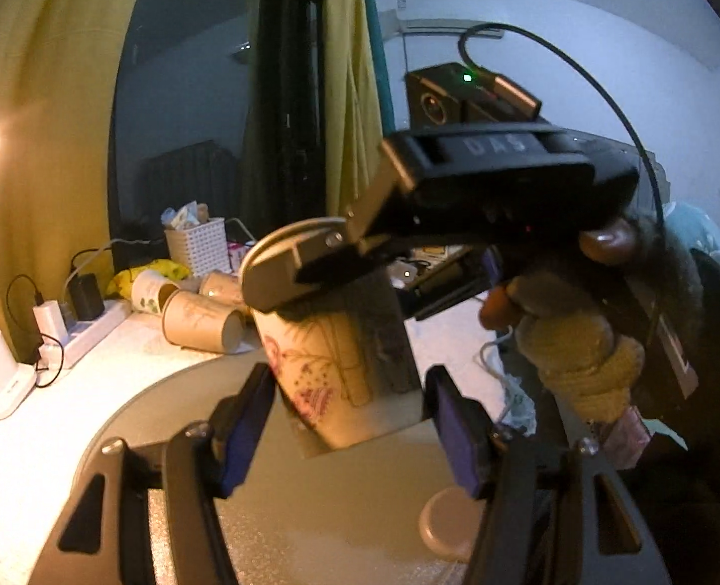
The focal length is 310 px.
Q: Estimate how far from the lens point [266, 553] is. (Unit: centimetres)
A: 12.2 centimetres
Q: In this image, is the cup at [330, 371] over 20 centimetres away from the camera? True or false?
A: false
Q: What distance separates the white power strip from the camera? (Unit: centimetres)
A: 32.1 centimetres
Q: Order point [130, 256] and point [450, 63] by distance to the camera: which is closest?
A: point [450, 63]
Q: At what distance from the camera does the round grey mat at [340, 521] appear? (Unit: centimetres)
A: 14.7 centimetres
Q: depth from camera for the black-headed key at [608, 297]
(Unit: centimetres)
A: This image doesn't seem to have a black-headed key in it.
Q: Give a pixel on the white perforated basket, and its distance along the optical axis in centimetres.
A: [197, 245], 51.6 centimetres
